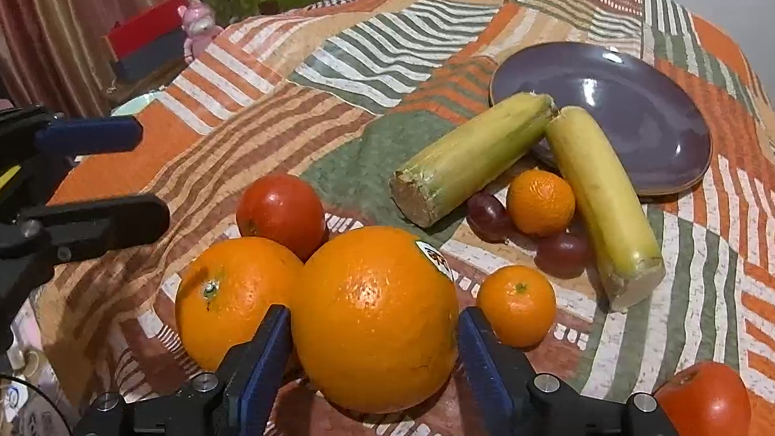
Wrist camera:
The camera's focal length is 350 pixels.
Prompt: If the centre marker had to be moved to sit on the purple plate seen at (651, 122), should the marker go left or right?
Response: right

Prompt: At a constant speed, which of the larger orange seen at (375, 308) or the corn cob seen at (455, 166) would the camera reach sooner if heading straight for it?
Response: the larger orange

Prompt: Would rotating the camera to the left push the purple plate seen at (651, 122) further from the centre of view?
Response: yes

